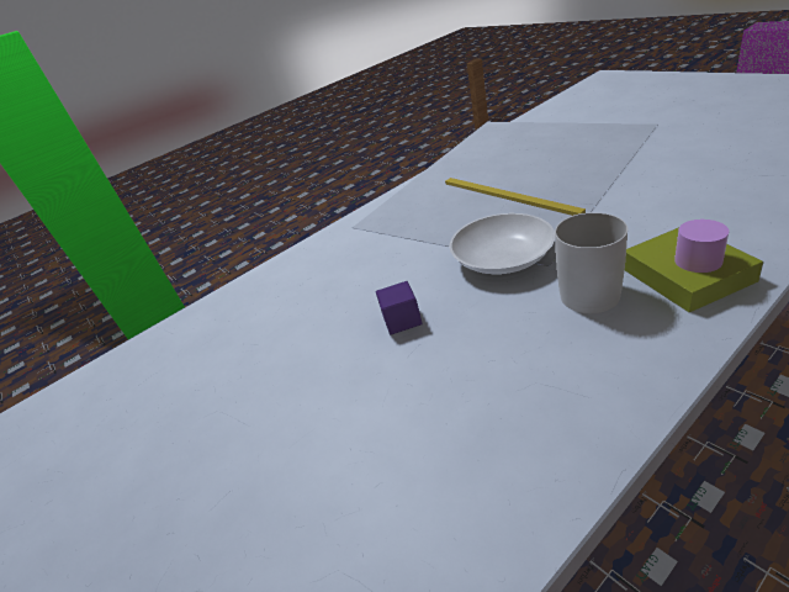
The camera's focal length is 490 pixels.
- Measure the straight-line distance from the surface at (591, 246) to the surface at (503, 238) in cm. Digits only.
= 13
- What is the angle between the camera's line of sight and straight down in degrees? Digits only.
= 55
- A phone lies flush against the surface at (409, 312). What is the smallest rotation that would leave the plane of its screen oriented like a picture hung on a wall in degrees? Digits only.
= 0
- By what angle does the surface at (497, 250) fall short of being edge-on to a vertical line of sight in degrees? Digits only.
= 90
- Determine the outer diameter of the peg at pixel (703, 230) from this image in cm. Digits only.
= 4
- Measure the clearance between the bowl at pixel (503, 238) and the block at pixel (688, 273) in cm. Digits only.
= 7
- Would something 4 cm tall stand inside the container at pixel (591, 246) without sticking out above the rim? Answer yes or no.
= Yes.
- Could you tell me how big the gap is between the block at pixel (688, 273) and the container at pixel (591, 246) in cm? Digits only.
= 2
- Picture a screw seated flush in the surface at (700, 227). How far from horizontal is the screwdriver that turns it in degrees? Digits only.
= 90
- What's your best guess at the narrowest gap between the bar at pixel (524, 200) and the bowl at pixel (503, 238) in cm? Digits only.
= 6
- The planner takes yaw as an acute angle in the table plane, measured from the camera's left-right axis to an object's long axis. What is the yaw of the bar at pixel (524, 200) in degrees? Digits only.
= 49
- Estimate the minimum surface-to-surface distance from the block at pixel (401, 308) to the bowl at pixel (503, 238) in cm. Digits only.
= 7
